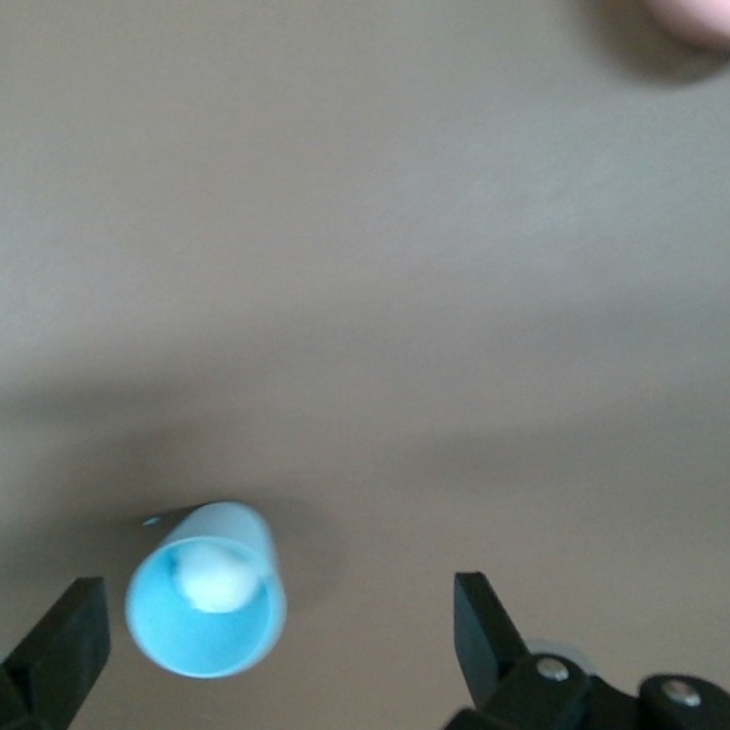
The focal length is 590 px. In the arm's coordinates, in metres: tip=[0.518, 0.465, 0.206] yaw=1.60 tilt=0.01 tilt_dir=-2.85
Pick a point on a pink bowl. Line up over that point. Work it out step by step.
Pink bowl: pixel (720, 23)
Going straight down, the gripper lands at: (303, 428)
Error right in the image: about 0.219 m
Error up in the image: about 0.217 m
Image right, in the arm's axes = (cos(yaw), sin(yaw)) = (cos(1.60), sin(1.60)) = (-0.029, 1.000)
Image up, in the arm's axes = (-sin(yaw), cos(yaw)) = (-1.000, -0.029)
Move = error right * image right + error up * image up = 0.219 * (-0.029, 1.000) + 0.217 * (-1.000, -0.029) = (-0.223, 0.213) m
Target = tip + move = (0.518, 0.465) + (-0.223, 0.213) = (0.295, 0.678) m
Length of the move = sqrt((-0.223)^2 + 0.213^2) = 0.308 m
Already lined up (within 0.02 m)? 0.308 >= 0.02, so no
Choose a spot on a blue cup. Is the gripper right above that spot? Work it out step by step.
Blue cup: pixel (206, 599)
Going straight down, the gripper lands at: (303, 428)
Error right in the image: about -0.058 m
Error up in the image: about -0.093 m
Image right, in the arm's axes = (cos(yaw), sin(yaw)) = (cos(1.60), sin(1.60)) = (-0.029, 1.000)
Image up, in the arm's axes = (-sin(yaw), cos(yaw)) = (-1.000, -0.029)
Move = error right * image right + error up * image up = -0.058 * (-0.029, 1.000) + (-0.093) * (-1.000, -0.029) = (0.095, -0.055) m
Target = tip + move = (0.518, 0.465) + (0.095, -0.055) = (0.613, 0.410) m
Length of the move = sqrt(0.095^2 + (-0.055)^2) = 0.110 m
Lined up (within 0.02 m)? 0.110 >= 0.02, so no
